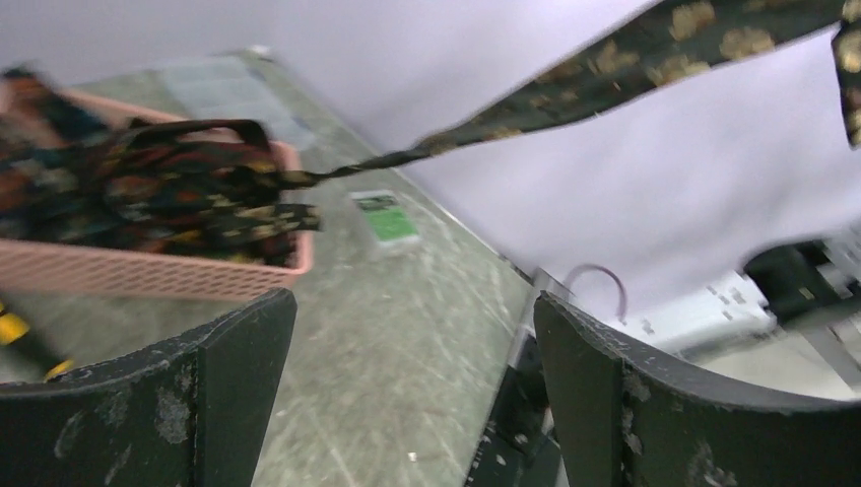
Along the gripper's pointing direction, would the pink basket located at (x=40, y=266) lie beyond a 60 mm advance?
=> Yes
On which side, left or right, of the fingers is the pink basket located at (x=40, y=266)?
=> Left
